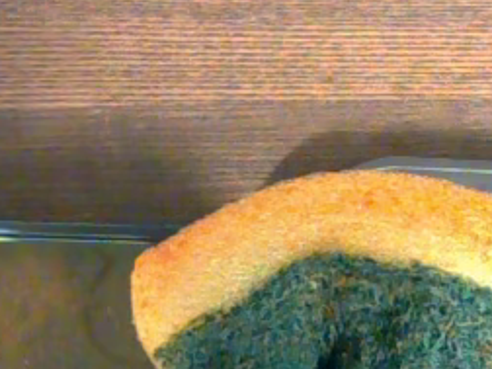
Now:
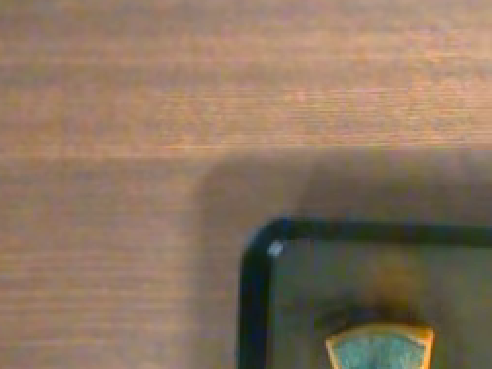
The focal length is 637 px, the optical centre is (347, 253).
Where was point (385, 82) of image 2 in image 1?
[7, 18]
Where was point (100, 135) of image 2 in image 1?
out of view
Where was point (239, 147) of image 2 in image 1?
out of view
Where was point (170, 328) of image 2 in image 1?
out of view
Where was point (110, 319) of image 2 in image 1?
out of view
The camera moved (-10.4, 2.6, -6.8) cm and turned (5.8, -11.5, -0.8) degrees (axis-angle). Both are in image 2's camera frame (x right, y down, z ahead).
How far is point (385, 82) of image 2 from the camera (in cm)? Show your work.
In image 1: (7, 18)
Lens distortion: small
Corrected for the turn = (7, 18) rotated by (-5.8, 11.5, 0.8) degrees = (167, 101)
Shift in x = 167 − 385 = -218 px
Pixels from centre = 167 − 347 = -180 px
Depth = (focal length × move right − pixels from centre × move ahead) ÷ shift = (637 × (-10.4) − (-180) × (-6.8)) ÷ (-218) = (-6624.8 − 1224) ÷ (-218) = -7848.8 ÷ (-218) = 36.0 cm
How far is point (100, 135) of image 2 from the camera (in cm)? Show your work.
In image 1: out of view, so can't triangulate
Depth ≈ 36.8 cm
